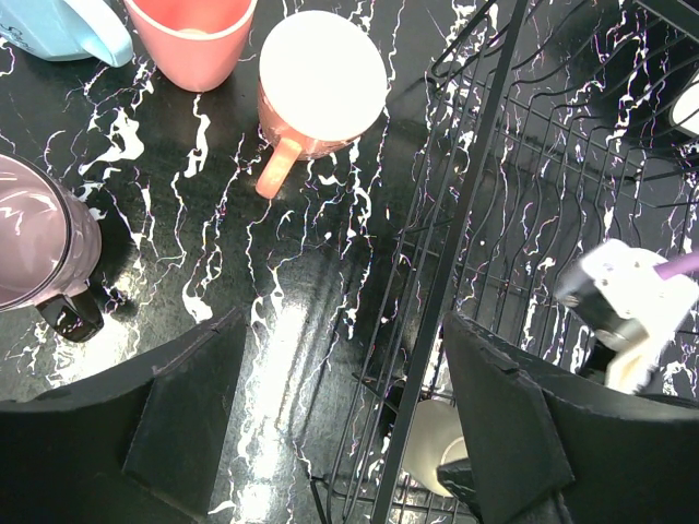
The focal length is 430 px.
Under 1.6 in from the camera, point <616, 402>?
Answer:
nope
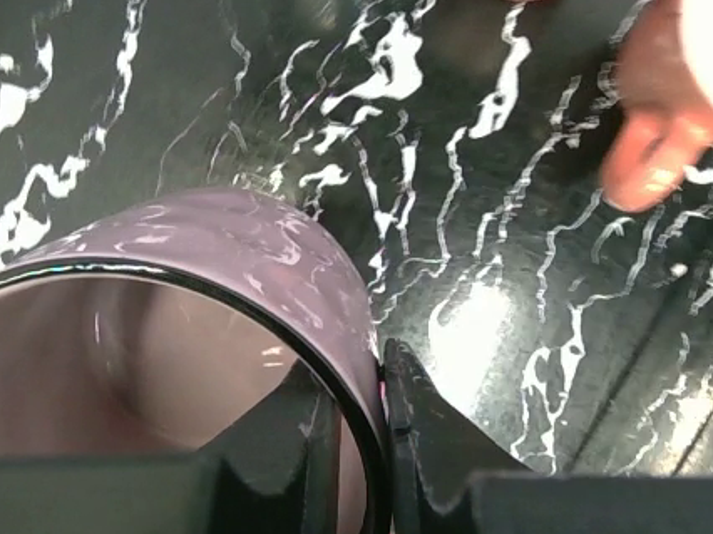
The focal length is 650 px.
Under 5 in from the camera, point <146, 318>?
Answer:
nope
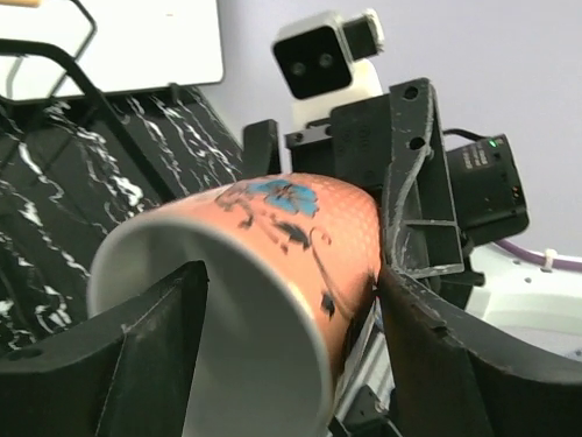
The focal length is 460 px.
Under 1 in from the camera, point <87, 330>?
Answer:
nope
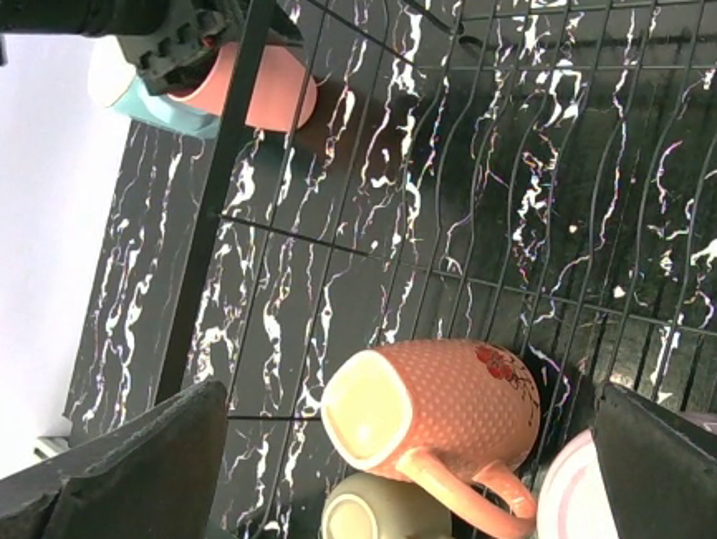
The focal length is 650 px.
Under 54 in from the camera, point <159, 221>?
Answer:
yep
